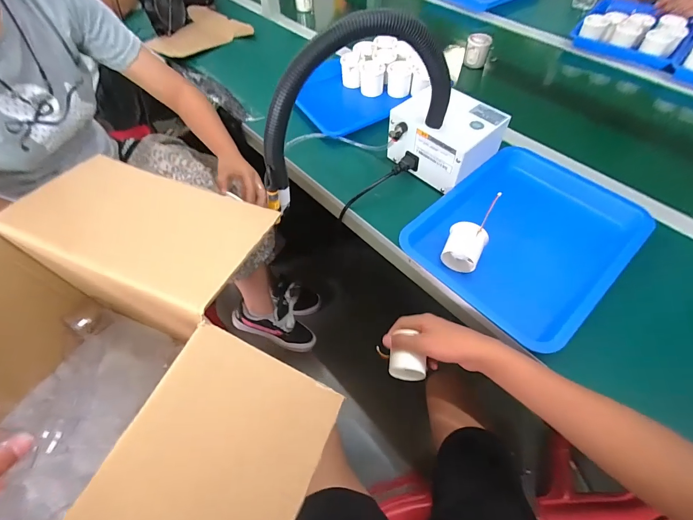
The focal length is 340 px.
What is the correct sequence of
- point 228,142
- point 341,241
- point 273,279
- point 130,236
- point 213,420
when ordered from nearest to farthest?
1. point 213,420
2. point 130,236
3. point 228,142
4. point 273,279
5. point 341,241

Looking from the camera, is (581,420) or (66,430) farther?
(66,430)

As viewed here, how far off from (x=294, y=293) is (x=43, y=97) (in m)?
0.83

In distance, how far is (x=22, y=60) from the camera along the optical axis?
0.56 metres

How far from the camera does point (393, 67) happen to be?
75.4 centimetres

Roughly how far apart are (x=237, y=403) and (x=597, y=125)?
1.37m

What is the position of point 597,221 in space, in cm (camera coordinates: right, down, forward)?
(41.2, -6.3, 55.9)

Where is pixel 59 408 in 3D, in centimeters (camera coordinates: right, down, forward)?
(-45.7, 23.6, 54.1)

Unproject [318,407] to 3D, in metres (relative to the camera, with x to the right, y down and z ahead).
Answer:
(-0.029, 0.157, 0.363)

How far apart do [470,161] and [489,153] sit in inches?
2.87

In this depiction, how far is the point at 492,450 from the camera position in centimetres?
57.0

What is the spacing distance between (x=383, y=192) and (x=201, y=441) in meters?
0.47

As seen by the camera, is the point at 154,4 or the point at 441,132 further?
the point at 154,4

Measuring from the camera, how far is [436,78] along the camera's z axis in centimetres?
48.6

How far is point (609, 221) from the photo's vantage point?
55.0 centimetres

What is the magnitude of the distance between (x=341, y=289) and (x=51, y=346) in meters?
0.91

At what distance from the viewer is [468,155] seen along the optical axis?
0.55 m

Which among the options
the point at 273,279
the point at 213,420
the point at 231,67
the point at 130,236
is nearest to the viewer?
the point at 213,420

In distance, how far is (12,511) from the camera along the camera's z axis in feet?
1.60

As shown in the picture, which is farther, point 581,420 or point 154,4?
point 154,4

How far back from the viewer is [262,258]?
925 millimetres

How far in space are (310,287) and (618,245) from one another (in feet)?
3.37

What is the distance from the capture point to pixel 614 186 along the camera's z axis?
2.030 feet
